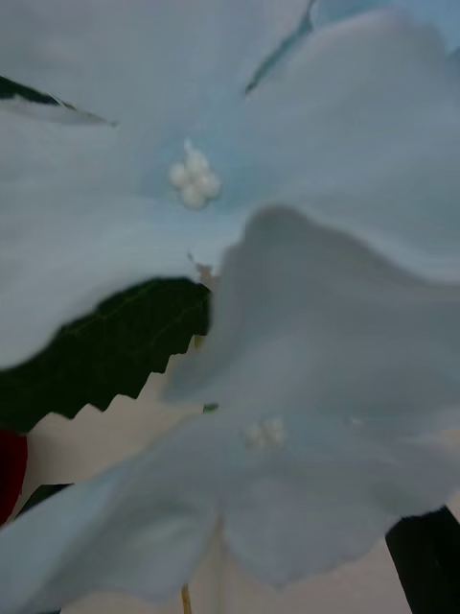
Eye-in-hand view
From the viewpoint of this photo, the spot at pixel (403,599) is 149 millimeters away.
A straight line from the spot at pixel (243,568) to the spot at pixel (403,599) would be 65 millimeters long.
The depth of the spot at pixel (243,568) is 149 millimeters.
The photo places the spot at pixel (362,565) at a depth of 148 millimeters.
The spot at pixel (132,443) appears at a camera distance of 148 millimeters.
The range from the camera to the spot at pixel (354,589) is 149 millimeters.
